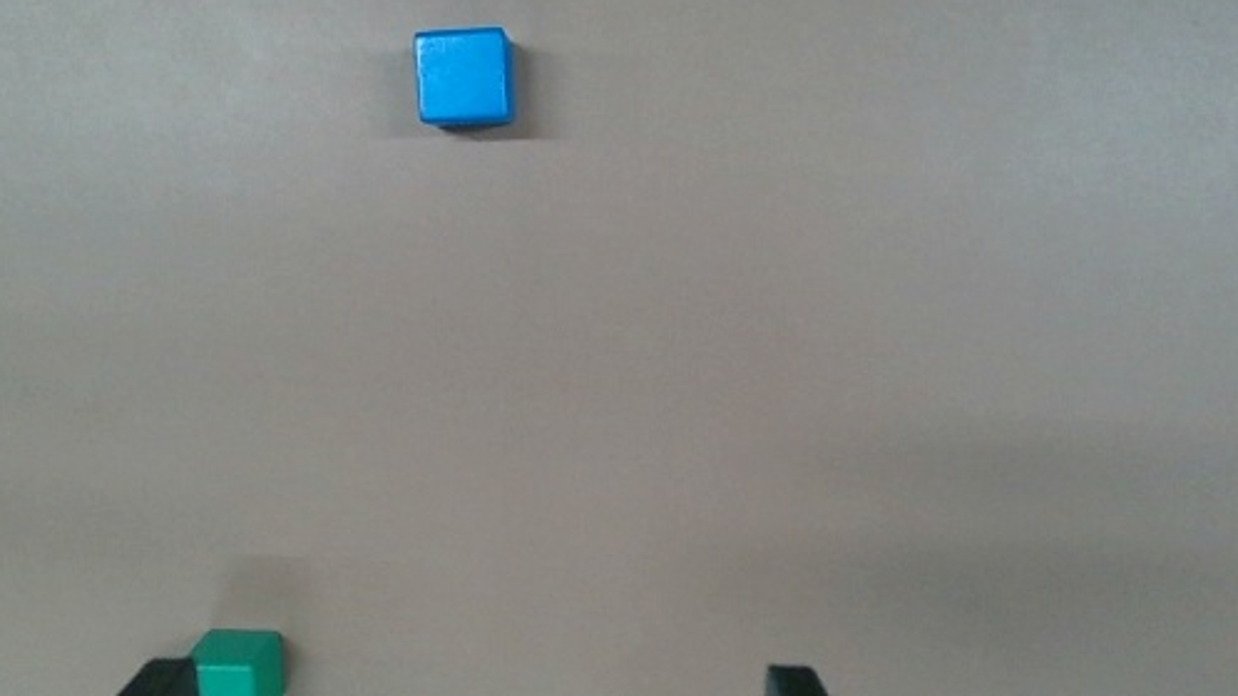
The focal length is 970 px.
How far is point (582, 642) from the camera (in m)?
0.633
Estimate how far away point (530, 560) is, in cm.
62.5
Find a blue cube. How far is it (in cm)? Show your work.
Location: (463, 78)
Opposite edges: (462, 28), (468, 127)
Size in the image = sqrt((468 - 462)^2 + (127 - 28)^2) = 99 px
Actual size ≈ 5.4 cm
Distance from the camera = focal length * actual size / size in the image = 970 * 5.4 / 99 = 52.9 cm
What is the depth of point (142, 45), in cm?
58.3
